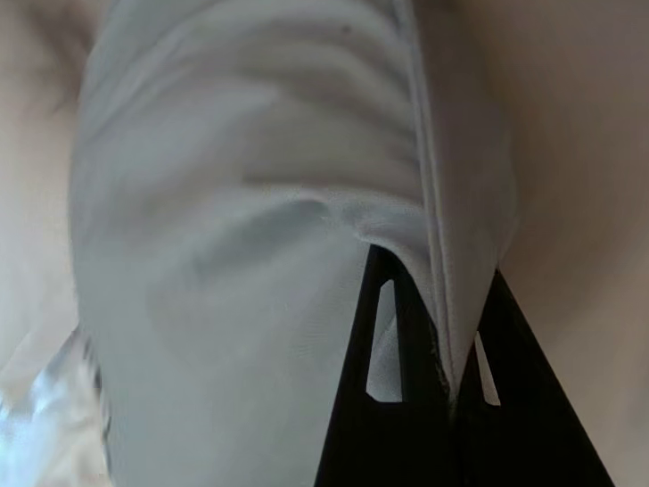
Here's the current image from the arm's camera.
[request] Distance of the spot at pixel <626, 421> from the lens?
1) 132 millimeters
2) 247 millimeters
[reply] 2) 247 millimeters
[request] What's the spatial distance between the spot at pixel <28, 185> and the spot at pixel <8, 481>?
1) 505 millimeters
2) 85 millimeters
3) 279 millimeters
4) 154 millimeters
[reply] 1) 505 millimeters
[request] how far away is the spot at pixel <626, 421> from the spot at pixel <26, 217>
1) 404 millimeters
2) 207 millimeters
3) 791 millimeters
[reply] 3) 791 millimeters
[request] Is the spot at pixel <26, 217> more remote from the camera than the spot at pixel <8, 481>?
1) No
2) Yes
[reply] 1) No
[request] Based on this photo, what's the distance between the spot at pixel <15, 13> and the spot at pixel <28, 226>?
1) 409 millimeters
2) 645 millimeters
[reply] 1) 409 millimeters
[request] Camera-wise, the spot at pixel <15, 13> or the spot at pixel <28, 185>, which is closer?
1) the spot at pixel <15, 13>
2) the spot at pixel <28, 185>
[reply] 2) the spot at pixel <28, 185>
[request] Camera distance of the spot at pixel <30, 326>?
1) 850 millimeters
2) 495 millimeters
[reply] 1) 850 millimeters
